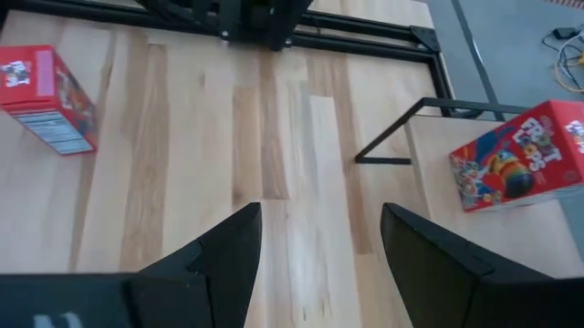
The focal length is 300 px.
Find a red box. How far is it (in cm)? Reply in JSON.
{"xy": [46, 100], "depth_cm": 28.4}
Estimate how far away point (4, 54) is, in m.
0.29
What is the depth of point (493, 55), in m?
2.12
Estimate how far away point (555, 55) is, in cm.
232.4
